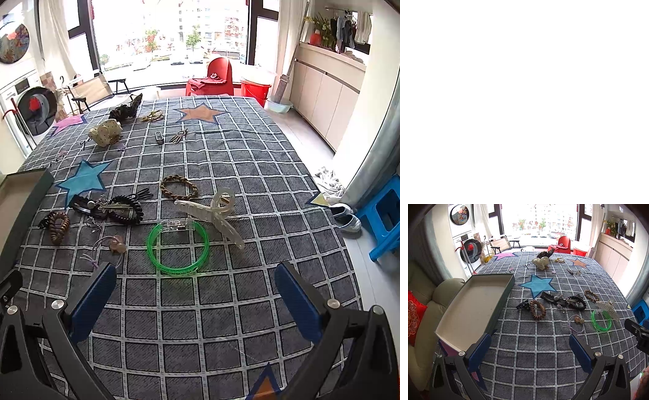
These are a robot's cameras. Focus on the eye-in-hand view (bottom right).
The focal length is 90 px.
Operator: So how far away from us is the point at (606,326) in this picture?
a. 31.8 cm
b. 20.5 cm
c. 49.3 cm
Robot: b
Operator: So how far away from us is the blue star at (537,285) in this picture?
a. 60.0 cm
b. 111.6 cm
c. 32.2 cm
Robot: c
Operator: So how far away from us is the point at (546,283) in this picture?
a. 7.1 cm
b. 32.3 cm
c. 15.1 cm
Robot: b
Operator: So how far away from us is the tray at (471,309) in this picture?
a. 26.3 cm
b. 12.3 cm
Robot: a
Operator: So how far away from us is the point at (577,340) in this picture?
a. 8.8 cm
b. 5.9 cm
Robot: a
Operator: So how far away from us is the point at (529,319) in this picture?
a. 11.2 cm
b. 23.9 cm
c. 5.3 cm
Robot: b
